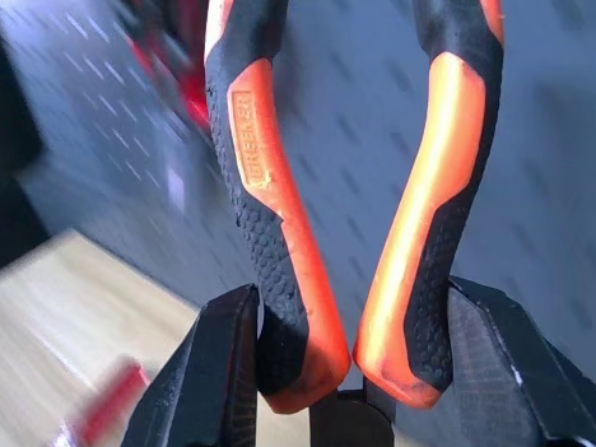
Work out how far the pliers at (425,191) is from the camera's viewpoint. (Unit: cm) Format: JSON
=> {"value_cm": 8.6}
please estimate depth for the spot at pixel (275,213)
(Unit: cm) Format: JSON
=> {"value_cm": 8.7}
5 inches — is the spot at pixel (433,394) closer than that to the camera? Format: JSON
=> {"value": true}
